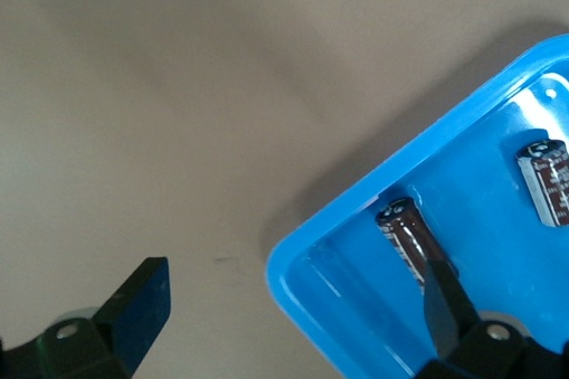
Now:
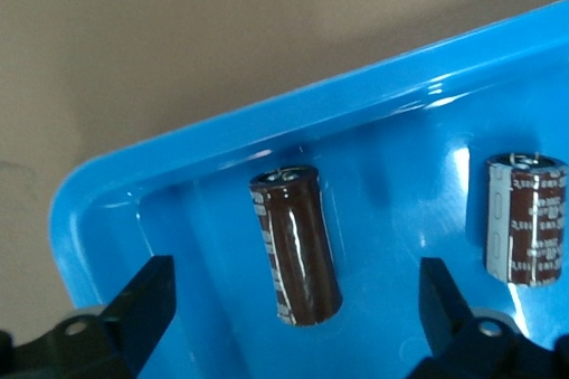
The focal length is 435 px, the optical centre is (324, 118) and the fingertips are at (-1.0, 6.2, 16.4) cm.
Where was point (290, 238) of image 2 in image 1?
[413, 246]
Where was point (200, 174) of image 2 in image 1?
[342, 226]
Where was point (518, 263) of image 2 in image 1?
[558, 213]
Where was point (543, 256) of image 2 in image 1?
out of view
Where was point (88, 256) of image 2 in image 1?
[299, 299]
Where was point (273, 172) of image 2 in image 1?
[386, 209]
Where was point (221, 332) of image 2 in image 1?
[386, 313]
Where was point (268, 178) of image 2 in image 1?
[385, 214]
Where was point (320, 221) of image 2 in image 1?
[426, 228]
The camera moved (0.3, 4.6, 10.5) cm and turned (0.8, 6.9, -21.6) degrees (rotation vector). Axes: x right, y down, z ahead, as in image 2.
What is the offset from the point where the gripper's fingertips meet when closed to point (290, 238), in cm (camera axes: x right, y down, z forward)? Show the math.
Match in image 1: (413, 246)
Lens distortion: small
With the camera's turn undone = (413, 246) rotated by (-0.8, -6.9, 21.6) degrees = (307, 265)
Parallax in y = 265 - 238 = 27 px
Pixels from centre = 265 - 118 = 147 px
Depth = (focal length * move down - pixels from centre * move ahead) / parallax = (435 * 4.6 - 147 * 10.5) / 27 = (2001 - 1543.5) / 27 = 457.5 / 27 = 16.9 cm
Right of the camera = (x - centre x) * depth / focal length = (290 - 324) * 16.9 / 435 = -1.3 cm
Down from the camera = (y - centre y) * depth / focal length = (238 - 118) * 16.9 / 435 = 4.7 cm
Offset = (right, down, depth) - fingertips = (-1.3, 4.7, 16.9) - (-1.0, 6.2, 16.4) = (-0.3, -1.5, 0.5) cm
Between the fingers? maybe
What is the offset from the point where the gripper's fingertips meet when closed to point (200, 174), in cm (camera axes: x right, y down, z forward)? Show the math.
Match in image 1: (342, 226)
Lens distortion: small
With the camera's turn undone = (342, 226) rotated by (-0.8, -6.9, 21.6) degrees = (248, 222)
Parallax in x = 248 - 200 = 48 px
Pixels from centre = 248 - 324 = -76 px
Depth = (focal length * move right - pixels from centre * move ahead) / parallax = (435 * 0.3 - (-76) * 10.5) / 48 = (130.5 - (-798)) / 48 = 928.5 / 48 = 19.3 cm
Right of the camera = (x - centre x) * depth / focal length = (200 - 324) * 19.3 / 435 = -5.5 cm
Down from the camera = (y - centre y) * depth / focal length = (174 - 118) * 19.3 / 435 = 2.5 cm
Offset = (right, down, depth) - fingertips = (-5.5, 2.5, 19.3) - (-1.0, 6.2, 16.4) = (-4.5, -3.7, 2.9) cm
Between the fingers? no
